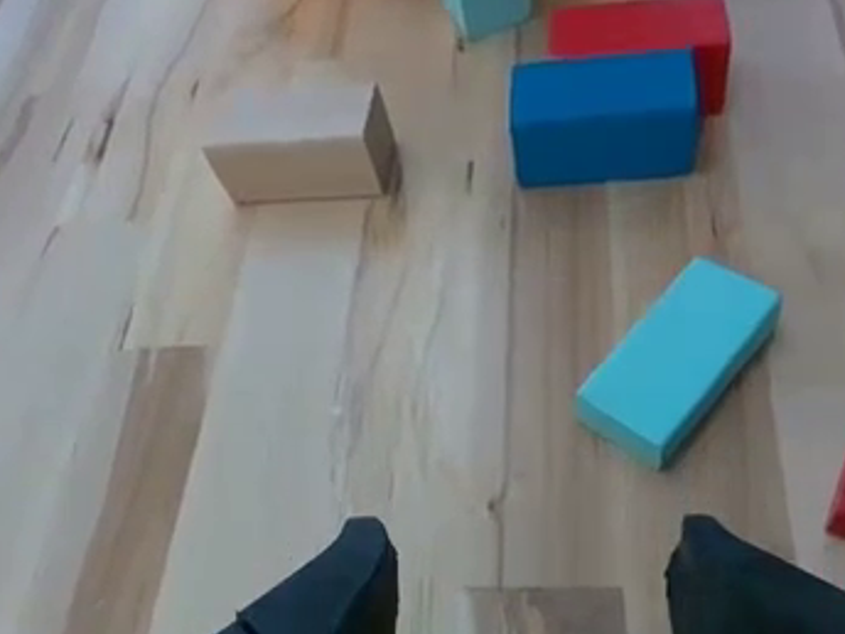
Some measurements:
Copying the photo's arrangement of the plain wooden block near x=298, y=141 and the blue block near x=649, y=396 onto a shelf, which side would the plain wooden block near x=298, y=141 occupy, left or right?
Left

Which way, right or left, would the blue block near x=649, y=396 travel in the picture if someone kicked it straight away from the plain wooden block near x=298, y=141?
Right

Which has less clearance from the photo's bottom edge, the plain wooden block near x=298, y=141 or the blue block near x=649, y=396?
The blue block

In a Cartesian frame with y pointing up over the image, would subtracting the y of the blue block near x=649, y=396 from the y of the plain wooden block near x=298, y=141 give a negative or positive number?
Positive

